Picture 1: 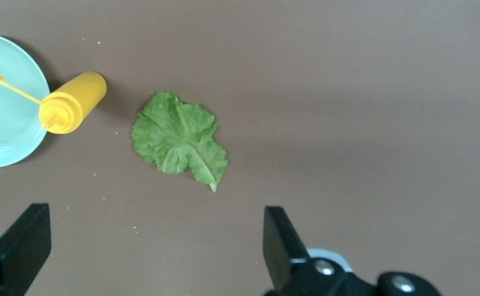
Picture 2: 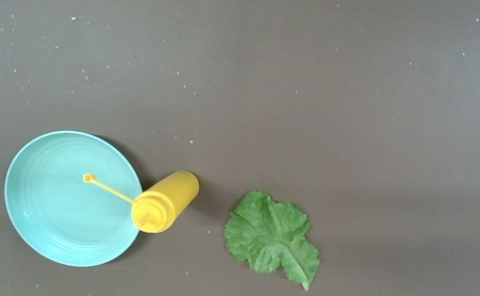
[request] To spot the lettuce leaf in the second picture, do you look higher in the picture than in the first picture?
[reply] No
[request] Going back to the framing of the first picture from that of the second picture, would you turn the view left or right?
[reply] Right
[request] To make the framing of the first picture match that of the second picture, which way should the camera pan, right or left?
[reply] Left
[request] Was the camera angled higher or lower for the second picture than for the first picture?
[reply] Higher
